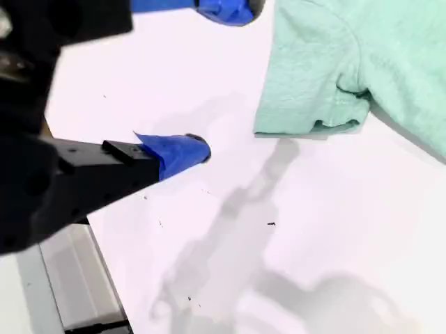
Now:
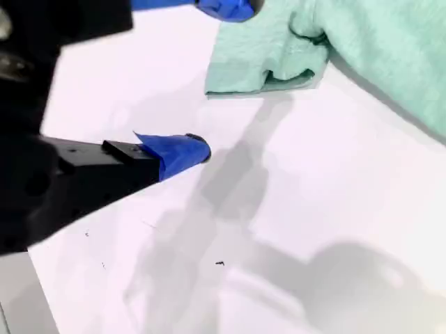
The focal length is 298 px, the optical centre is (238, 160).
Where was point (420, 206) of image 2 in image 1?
out of view
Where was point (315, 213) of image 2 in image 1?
[361, 176]
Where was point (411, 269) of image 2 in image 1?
out of view
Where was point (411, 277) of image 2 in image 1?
out of view
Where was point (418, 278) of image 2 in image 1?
out of view
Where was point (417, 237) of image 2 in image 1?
out of view
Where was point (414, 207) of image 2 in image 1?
out of view
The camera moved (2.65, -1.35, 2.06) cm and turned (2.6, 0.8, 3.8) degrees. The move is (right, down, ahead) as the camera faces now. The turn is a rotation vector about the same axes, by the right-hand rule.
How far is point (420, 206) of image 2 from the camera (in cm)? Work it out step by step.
In image 1: out of view, so can't triangulate
Depth by eye ≈ 10.8 cm
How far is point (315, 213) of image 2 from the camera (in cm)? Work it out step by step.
In image 1: (361, 176)
Lens distortion: small
Corrected for the turn = (361, 176) rotated by (-2.6, -0.8, -3.8) degrees = (358, 181)
Shift in x = 358 - 315 = 43 px
Pixels from centre = 358 - 238 = 120 px
Depth = (focal length × move right - pixels from centre × move ahead) / shift = (298 × 2.65 - 120 × 2.06) / 43 = (789.7 - 247.2) / 43 = 542.5 / 43 = 12.6 cm
